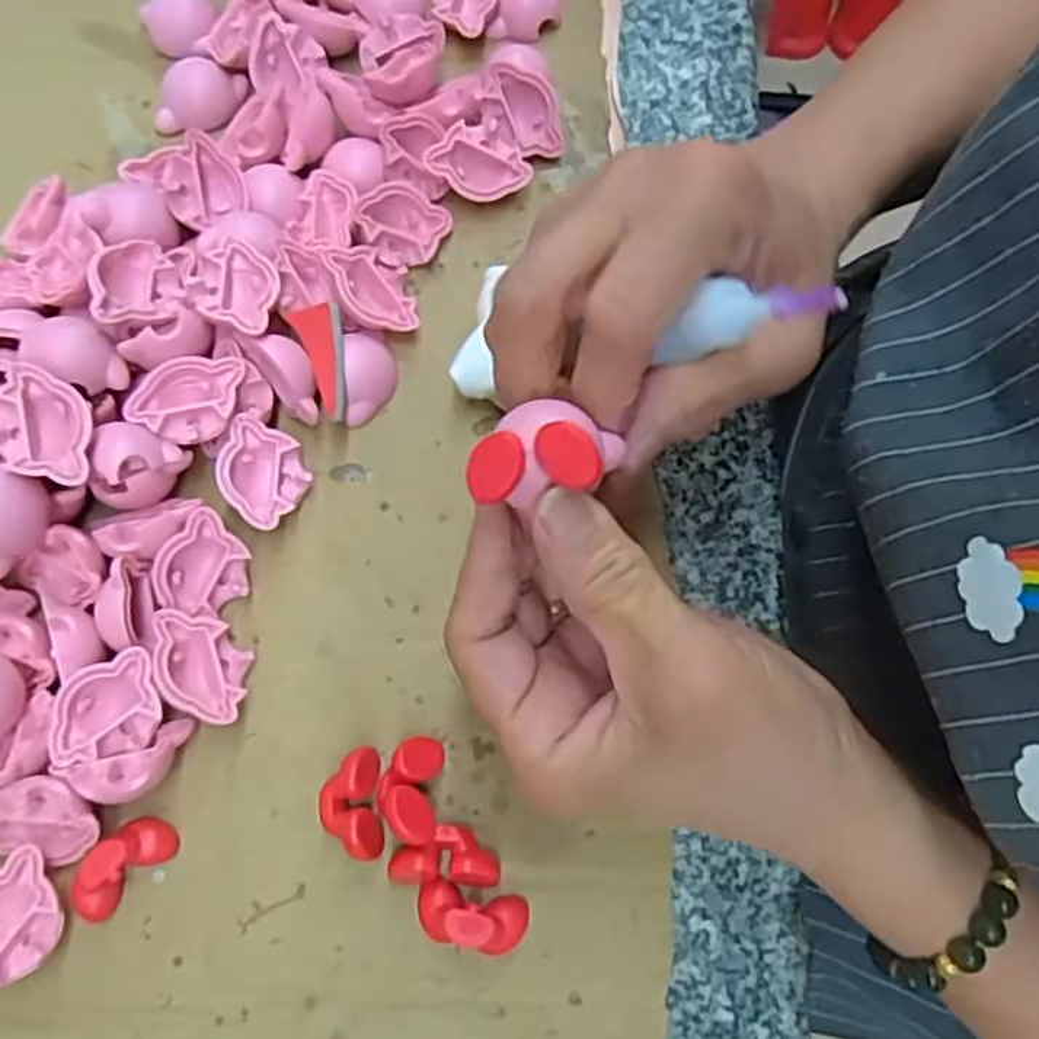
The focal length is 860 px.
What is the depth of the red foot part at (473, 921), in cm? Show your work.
Endpoints: (417, 904), (527, 929)
Real span ≈ 3.2 cm
Span in the image = √((527 - 417)² + (929 - 904)²) = 113 px
Distance = focal length · real span / span in the image = 860 · 3.2 / 113 = 24.4 cm
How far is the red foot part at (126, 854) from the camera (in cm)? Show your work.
Endpoints: (72, 911), (167, 821)
Real span ≈ 3.8 cm
Span in the image = √((167 - 72)² + (911 - 821)²) = 131 px
Distance = focal length · real span / span in the image = 860 · 3.8 / 131 = 24.9 cm
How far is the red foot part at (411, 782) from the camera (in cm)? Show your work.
Endpoints: (415, 736), (401, 844)
Real span ≈ 3.2 cm
Span in the image = √((415 - 401)² + (844 - 736)²) = 109 px
Distance = focal length · real span / span in the image = 860 · 3.2 / 109 = 25.2 cm
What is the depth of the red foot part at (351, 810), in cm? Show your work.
Endpoints: (358, 746), (363, 861)
Real span ≈ 3.4 cm
Span in the image = √((363 - 358)² + (861 - 746)²) = 115 px
Distance = focal length · real span / span in the image = 860 · 3.4 / 115 = 25.4 cm
